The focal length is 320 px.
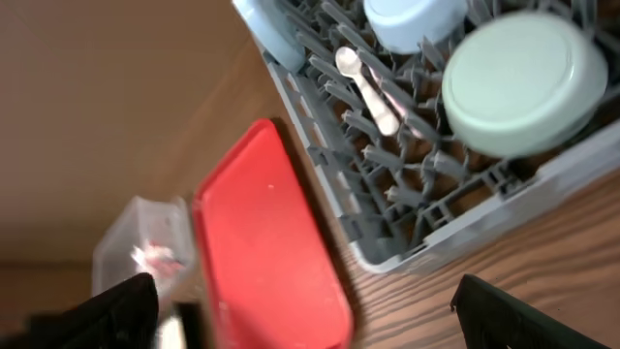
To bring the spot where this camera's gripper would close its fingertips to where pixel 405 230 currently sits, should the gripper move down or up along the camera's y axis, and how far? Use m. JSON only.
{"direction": "down", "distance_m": 0.031}

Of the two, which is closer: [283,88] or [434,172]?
[434,172]

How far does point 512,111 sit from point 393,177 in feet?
0.538

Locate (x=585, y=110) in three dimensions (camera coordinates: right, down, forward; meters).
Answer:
(0.205, -0.047, 0.229)

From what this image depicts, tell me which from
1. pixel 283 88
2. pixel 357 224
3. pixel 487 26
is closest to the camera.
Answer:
pixel 487 26

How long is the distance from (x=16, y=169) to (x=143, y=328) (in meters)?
0.928

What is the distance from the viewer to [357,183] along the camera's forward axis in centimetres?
39.2

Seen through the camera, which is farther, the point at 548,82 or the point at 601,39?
the point at 601,39

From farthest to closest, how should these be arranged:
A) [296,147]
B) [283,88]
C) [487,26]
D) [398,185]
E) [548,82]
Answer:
[296,147], [283,88], [398,185], [487,26], [548,82]

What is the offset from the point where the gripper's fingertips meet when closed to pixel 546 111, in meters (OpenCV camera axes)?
(0.173, -0.079, 0.130)

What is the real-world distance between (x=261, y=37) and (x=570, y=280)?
1.350 feet

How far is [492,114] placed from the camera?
0.804 feet

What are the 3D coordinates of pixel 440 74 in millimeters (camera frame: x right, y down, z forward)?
(155, -116, 364)

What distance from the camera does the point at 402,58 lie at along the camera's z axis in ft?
1.319

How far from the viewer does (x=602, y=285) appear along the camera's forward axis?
0.831 feet

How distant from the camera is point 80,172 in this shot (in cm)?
82.1

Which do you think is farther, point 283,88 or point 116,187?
point 116,187

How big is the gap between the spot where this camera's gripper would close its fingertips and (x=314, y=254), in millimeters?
377

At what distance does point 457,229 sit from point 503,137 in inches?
3.18

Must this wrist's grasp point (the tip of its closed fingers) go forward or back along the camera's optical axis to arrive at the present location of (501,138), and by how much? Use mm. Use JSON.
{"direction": "forward", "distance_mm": 152}

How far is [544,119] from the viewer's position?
22.7 cm

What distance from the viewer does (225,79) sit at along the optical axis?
28.63 inches

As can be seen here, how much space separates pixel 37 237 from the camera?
0.954 m

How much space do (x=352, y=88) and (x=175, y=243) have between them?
1.691 feet

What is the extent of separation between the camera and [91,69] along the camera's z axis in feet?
2.045

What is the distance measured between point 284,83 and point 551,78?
0.975ft

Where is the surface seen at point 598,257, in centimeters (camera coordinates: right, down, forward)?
(24.0, 6.9, 25.7)
